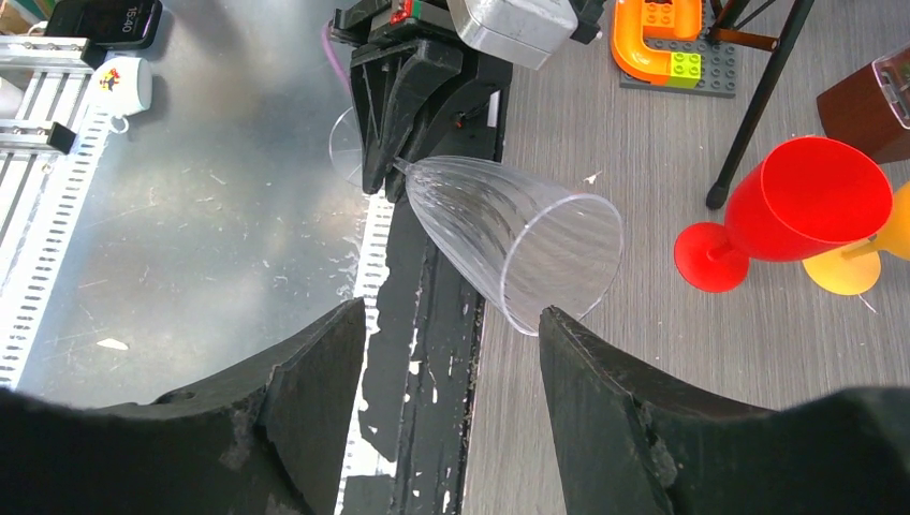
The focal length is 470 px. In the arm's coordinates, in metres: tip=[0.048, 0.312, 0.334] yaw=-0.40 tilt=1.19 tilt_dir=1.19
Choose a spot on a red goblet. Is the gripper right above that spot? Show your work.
Red goblet: pixel (810, 203)
Spot straight below the gripper: (469, 376)
Offset right in the picture ≈ 0.277 m
Offset up in the picture ≈ 0.126 m
Picture right, in the arm's axes = (cos(yaw), sin(yaw)) = (cos(-0.40), sin(-0.40)) = (0.921, -0.389)
Picture up, in the arm's axes = (-sin(yaw), cos(yaw)) = (0.389, 0.921)
Move = offset right · picture right + offset up · picture up = 0.277 · (0.921, -0.389) + 0.126 · (0.389, 0.921) = (0.304, 0.008) m
Target = tip + move = (0.048, 0.312) + (0.304, 0.008) = (0.352, 0.320) m
Length of the move = √(0.304² + 0.008²) = 0.304 m
Lined up (within 0.02 m)? 0.304 ≥ 0.02, so no
